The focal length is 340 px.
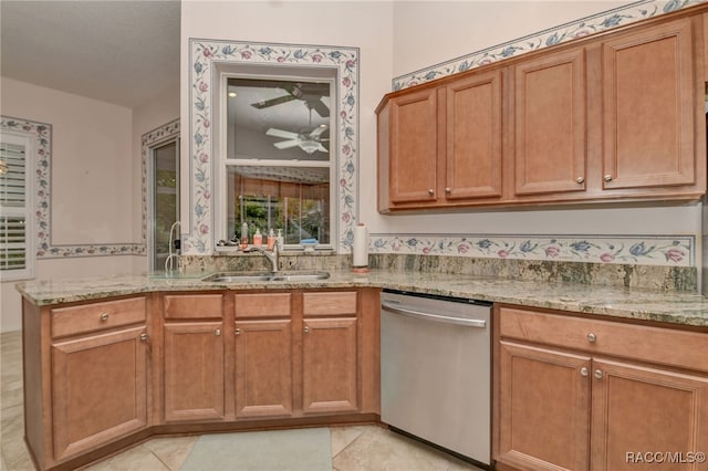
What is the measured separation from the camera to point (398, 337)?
185 centimetres

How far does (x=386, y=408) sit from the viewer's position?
1903 millimetres

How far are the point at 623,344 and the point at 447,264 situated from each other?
1.14 metres

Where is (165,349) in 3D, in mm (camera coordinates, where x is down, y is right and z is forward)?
(625, -1029, 1842)

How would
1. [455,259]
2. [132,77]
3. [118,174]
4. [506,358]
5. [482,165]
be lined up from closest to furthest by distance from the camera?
[506,358]
[482,165]
[455,259]
[132,77]
[118,174]

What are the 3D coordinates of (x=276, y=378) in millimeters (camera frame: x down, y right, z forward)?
(815, -444, 1920)

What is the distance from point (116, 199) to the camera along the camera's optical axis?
4.40m

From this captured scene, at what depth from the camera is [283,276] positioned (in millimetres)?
2283

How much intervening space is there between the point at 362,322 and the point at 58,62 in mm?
3984

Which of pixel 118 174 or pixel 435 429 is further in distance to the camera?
pixel 118 174

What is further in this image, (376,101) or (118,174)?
(118,174)

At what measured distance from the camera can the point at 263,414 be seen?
1.91 meters

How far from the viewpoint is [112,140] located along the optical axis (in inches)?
171

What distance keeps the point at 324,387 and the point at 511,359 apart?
1029mm

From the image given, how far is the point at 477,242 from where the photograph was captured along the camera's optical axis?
224 centimetres

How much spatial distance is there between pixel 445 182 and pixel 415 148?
1.00 ft

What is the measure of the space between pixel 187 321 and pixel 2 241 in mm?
3429

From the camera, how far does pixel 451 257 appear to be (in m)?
2.33

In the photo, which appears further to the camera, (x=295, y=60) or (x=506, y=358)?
(x=295, y=60)

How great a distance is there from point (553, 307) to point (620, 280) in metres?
0.65

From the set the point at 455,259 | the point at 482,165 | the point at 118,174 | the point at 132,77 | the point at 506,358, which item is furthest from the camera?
the point at 118,174

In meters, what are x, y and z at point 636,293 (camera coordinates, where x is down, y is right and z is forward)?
(0.27, 1.31, 1.57)

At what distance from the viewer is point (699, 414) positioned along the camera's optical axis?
1.17m
